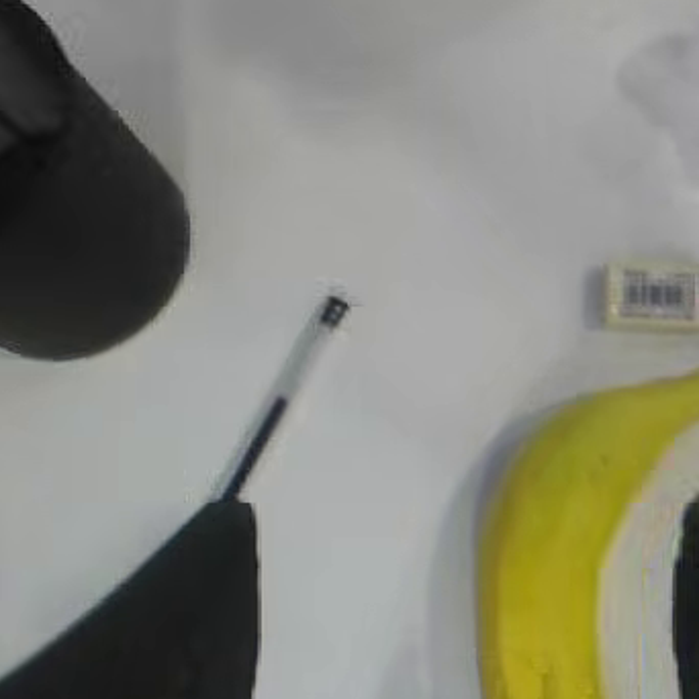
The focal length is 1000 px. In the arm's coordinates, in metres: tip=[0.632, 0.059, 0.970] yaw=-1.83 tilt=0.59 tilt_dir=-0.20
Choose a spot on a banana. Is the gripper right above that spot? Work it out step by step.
Banana: at (579, 585)
Spot straight below the gripper: (477, 549)
Gap right in the image ≈ 0.027 m
Gap up in the image ≈ -0.009 m
Image right, in the arm's axes = (cos(yaw), sin(yaw)) = (cos(-1.83), sin(-1.83)) = (-0.256, -0.967)
Image up, in the arm's axes = (-sin(yaw), cos(yaw)) = (0.967, -0.256)
Move = gap right × image right + gap up × image up = 0.027 × (-0.256, -0.967) + (-0.009) × (0.967, -0.256) = (-0.016, -0.024) m
New position = tip + move = (0.632, 0.059) + (-0.016, -0.024) = (0.616, 0.035) m
Length of the move = √((-0.016)² + (-0.024)²) = 0.029 m
Lined up (within 0.02 m)? 0.029 ≥ 0.02, so no
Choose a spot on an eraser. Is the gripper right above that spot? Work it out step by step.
Eraser: at (653, 291)
Spot straight below the gripper: (477, 549)
Gap right in the image ≈ 0.054 m
Gap up in the image ≈ 0.080 m
Image right, in the arm's axes = (cos(yaw), sin(yaw)) = (cos(-1.83), sin(-1.83)) = (-0.256, -0.967)
Image up, in the arm's axes = (-sin(yaw), cos(yaw)) = (0.967, -0.256)
Move = gap right × image right + gap up × image up = 0.054 × (-0.256, -0.967) + 0.080 × (0.967, -0.256) = (0.064, -0.073) m
New position = tip + move = (0.632, 0.059) + (0.064, -0.073) = (0.696, -0.014) m
Length of the move = √(0.064² + (-0.073)²) = 0.097 m
Lined up (within 0.02 m)? 0.097 ≥ 0.02, so no
